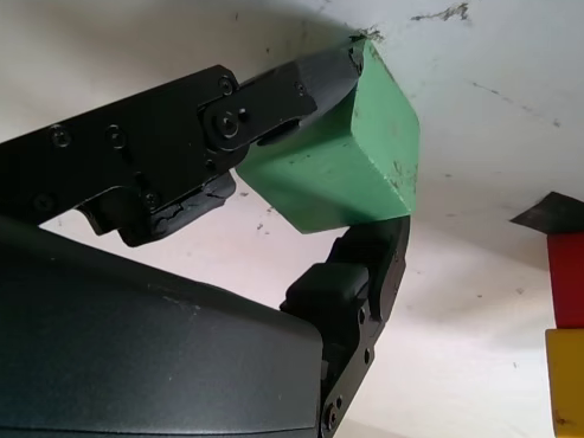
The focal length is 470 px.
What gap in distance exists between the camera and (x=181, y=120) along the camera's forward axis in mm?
90

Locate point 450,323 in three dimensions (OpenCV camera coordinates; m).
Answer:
(0.114, 0.075, 0.337)

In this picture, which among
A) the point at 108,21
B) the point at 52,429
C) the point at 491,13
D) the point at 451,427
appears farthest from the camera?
the point at 451,427

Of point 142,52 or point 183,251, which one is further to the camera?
point 183,251

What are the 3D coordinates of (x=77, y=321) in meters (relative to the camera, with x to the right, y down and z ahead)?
(-0.026, 0.013, 0.057)

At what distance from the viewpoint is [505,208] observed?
0.223 meters

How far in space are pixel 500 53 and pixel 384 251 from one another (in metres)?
0.079

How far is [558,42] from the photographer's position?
15.0cm

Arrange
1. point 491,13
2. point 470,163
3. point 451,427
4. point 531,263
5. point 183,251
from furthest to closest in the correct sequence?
point 451,427 > point 183,251 > point 531,263 > point 470,163 > point 491,13

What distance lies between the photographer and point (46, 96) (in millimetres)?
212

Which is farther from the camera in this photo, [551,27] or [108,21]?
[108,21]

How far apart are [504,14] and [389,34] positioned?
36mm

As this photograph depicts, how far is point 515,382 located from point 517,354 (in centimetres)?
6.3

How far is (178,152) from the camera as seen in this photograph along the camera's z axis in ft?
0.293

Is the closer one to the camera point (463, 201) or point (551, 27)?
point (551, 27)

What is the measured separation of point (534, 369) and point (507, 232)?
0.186 m

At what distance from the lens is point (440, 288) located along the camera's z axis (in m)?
0.297

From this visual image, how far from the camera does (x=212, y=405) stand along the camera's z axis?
0.239 feet

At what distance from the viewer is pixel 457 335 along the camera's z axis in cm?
34.9

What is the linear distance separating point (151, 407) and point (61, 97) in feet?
0.620

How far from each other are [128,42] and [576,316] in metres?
0.220

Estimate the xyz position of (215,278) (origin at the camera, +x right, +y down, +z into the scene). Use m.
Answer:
(-0.058, 0.045, 0.351)

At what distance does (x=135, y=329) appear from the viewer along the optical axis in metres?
0.063
